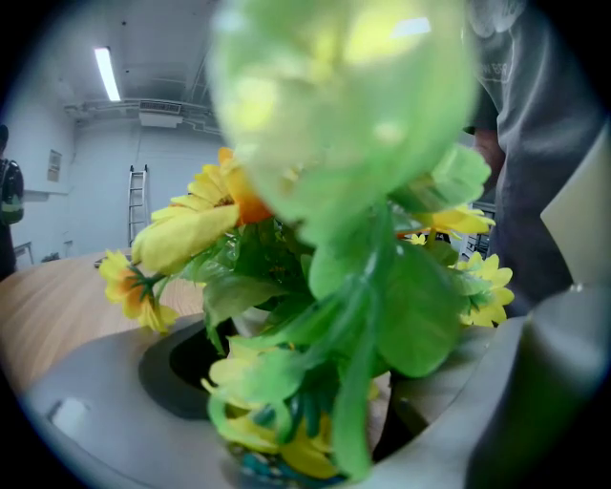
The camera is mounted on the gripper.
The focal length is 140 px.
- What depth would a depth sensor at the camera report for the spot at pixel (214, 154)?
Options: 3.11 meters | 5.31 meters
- 3.11 meters
